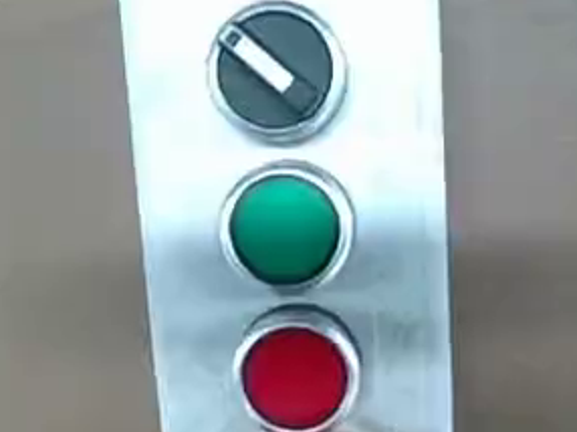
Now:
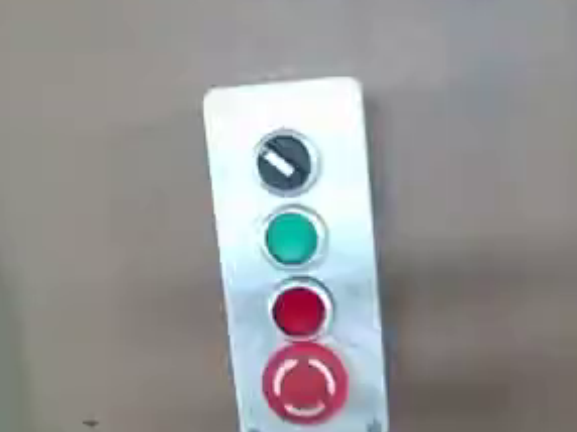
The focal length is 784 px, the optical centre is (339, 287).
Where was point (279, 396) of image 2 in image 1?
out of view
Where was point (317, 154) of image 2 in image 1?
[343, 57]
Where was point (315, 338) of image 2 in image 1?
[326, 429]
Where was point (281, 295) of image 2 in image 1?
[261, 342]
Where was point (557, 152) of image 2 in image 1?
out of view
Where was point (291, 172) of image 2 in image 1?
[287, 84]
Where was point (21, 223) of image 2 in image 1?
out of view
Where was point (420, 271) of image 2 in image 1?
[503, 294]
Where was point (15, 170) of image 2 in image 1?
out of view
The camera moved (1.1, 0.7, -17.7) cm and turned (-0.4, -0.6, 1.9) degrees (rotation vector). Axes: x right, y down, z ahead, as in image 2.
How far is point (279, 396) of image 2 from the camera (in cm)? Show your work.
Same point in image 1: out of view, so can't triangulate
Depth by eye ≈ 35.1 cm
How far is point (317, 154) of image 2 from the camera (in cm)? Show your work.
Same point in image 1: (343, 57)
Lens distortion: small
Without the rotation = (343, 57) rotated by (0.4, 0.6, -1.9) degrees = (343, 51)
Parallax in y = 51 − 154 = -103 px
Pixels from centre = 51 − 287 = -236 px
Depth = (focal length × move down − pixels from centre × move ahead) / parallax = (784 × 0.7 − (-236) × (-17.7)) / (-103) = (548.8 − 4177.2) / (-103) = -3628.4 / (-103) = 35.2 cm
